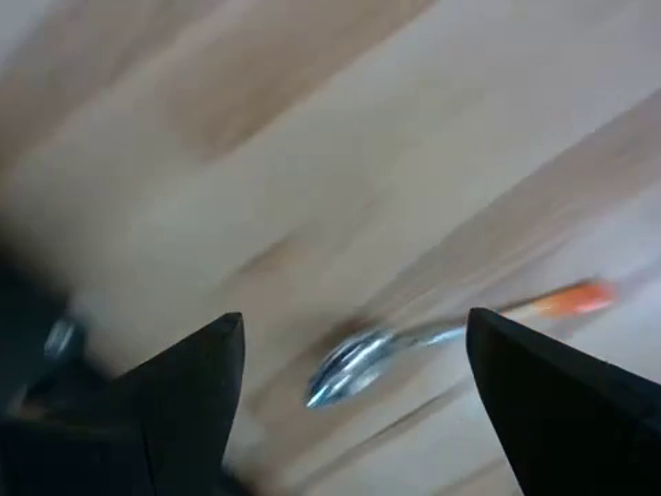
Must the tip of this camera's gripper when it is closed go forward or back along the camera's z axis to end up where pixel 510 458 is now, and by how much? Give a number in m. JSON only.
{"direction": "back", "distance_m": 0.020}

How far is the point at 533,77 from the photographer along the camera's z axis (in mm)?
200

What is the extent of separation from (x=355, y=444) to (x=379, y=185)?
0.530 feet

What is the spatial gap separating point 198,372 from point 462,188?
170mm

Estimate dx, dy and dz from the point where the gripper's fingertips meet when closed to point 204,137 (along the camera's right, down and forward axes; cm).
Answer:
(-5.6, -6.5, 6.7)

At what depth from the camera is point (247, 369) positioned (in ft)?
0.749

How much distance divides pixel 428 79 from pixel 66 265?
0.172 metres

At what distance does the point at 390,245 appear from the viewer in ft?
0.716

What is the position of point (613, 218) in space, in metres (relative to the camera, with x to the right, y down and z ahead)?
(0.151, -0.016, 0.243)

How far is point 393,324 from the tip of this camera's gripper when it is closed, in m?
0.133

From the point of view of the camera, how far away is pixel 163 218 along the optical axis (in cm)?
18.6

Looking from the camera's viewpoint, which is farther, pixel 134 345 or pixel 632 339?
pixel 632 339

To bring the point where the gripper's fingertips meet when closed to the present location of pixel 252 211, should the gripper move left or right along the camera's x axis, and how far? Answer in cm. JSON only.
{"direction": "left", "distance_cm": 4.0}

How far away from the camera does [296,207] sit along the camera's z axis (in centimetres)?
19.9

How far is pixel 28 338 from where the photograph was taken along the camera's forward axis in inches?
6.88

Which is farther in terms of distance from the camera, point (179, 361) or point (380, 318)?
point (380, 318)

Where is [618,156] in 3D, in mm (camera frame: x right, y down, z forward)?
(144, -46, 228)

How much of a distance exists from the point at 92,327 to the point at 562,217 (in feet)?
0.778

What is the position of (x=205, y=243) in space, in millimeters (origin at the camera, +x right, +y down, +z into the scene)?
(-55, -2, 195)

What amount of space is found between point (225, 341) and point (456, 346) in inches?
7.68

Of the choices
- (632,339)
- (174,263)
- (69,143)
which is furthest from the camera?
(632,339)

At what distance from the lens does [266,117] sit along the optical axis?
0.590 feet

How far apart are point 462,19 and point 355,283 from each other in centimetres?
12.3

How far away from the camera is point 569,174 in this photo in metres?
0.225

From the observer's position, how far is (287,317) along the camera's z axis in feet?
0.725

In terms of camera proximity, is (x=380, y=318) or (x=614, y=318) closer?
(x=380, y=318)

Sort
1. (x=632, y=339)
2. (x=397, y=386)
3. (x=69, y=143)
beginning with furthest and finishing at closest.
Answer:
(x=632, y=339) → (x=397, y=386) → (x=69, y=143)
